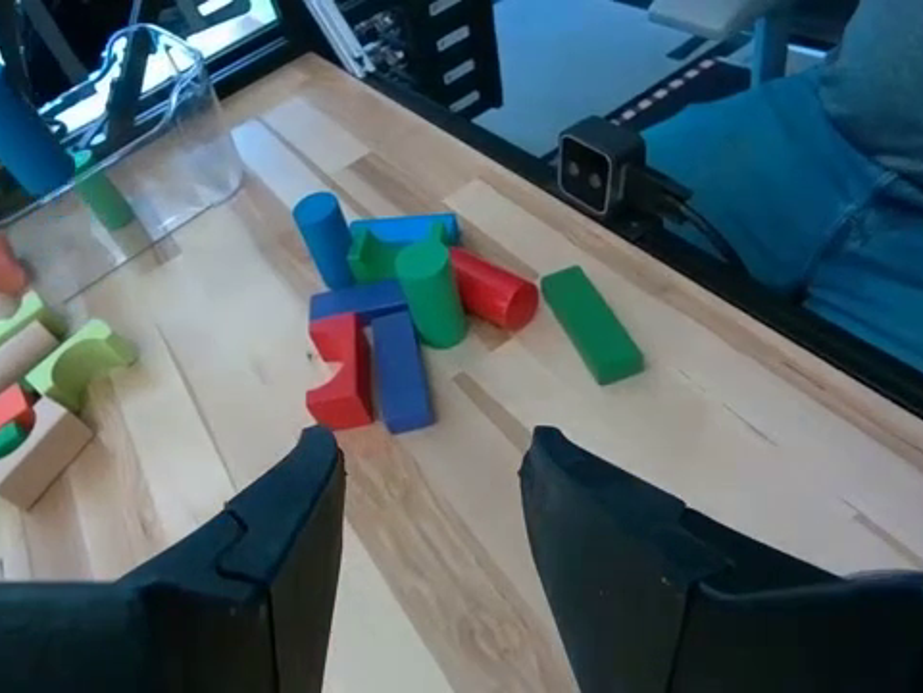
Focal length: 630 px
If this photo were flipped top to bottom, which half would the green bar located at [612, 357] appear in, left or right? right
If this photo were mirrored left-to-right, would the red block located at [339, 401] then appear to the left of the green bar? no
